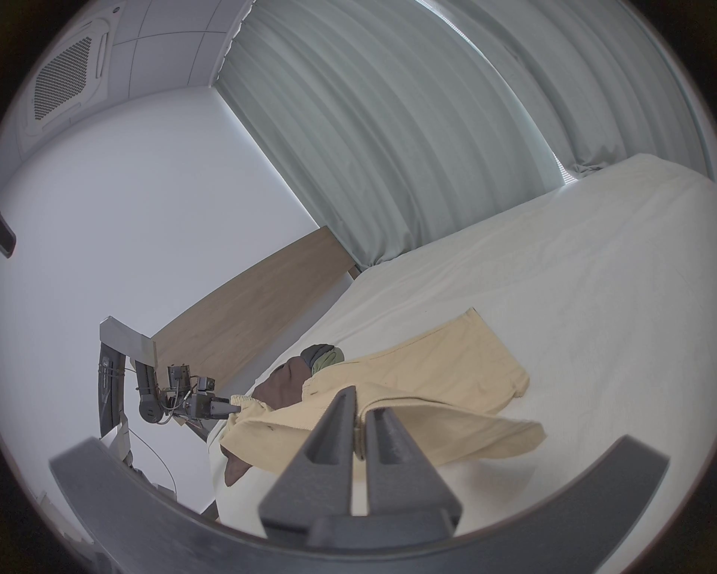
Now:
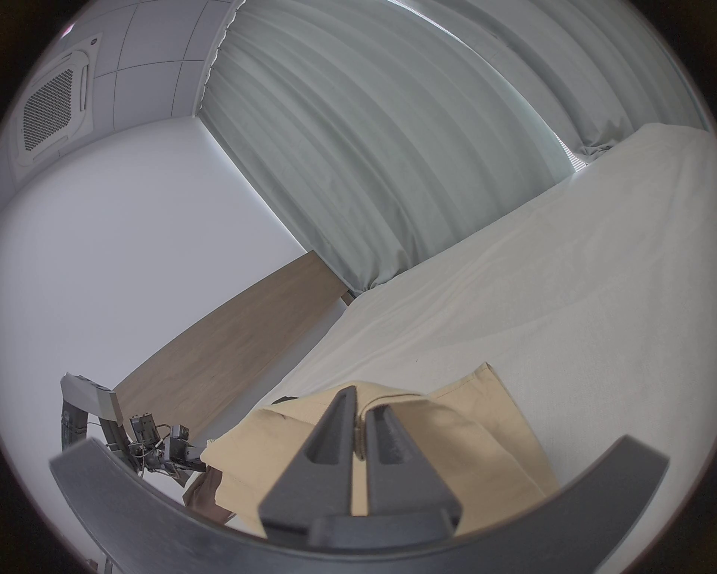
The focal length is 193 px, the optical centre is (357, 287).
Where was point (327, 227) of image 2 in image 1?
[341, 206]
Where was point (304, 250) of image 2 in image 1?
[317, 225]
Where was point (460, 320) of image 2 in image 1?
[456, 286]
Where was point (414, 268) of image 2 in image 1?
[417, 249]
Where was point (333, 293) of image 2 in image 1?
[343, 266]
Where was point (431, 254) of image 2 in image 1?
[433, 239]
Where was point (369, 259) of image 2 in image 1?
[377, 238]
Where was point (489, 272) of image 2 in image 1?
[479, 256]
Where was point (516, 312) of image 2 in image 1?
[494, 282]
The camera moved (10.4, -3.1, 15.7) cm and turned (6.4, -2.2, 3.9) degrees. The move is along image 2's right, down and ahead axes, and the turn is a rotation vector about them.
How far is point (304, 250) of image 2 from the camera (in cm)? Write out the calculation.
Match in image 1: (317, 225)
Lens distortion: small
Corrected for the turn = (317, 225) rotated by (-6.4, 2.2, -3.9) degrees = (322, 251)
Disparity in x = 322 - 304 = 18 px
Pixels from centre = 322 - 357 = -35 px
Depth = (focal length × move right - pixels from centre × move ahead) / disparity = (193 × 10.4 - (-35) × 15.7) / 18 = (2007.2 - (-549.5)) / 18 = 2556.7 / 18 = 142.0 cm
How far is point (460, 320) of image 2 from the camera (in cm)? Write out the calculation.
Match in image 1: (456, 286)
Lens distortion: too large to triangulate
Depth by eye ≈ 36.3 cm
